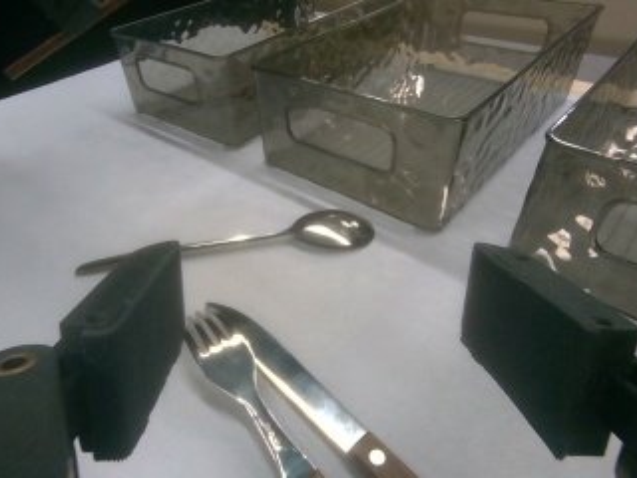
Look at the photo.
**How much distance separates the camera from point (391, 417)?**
About 18.8 cm.

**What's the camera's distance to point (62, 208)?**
About 30.4 cm.

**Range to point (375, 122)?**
About 25.3 cm.

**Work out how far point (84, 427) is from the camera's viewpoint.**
About 6.2 cm.

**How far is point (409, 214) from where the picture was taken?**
About 27.5 cm.

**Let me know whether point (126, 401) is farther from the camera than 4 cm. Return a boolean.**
True

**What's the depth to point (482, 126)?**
About 25.3 cm.

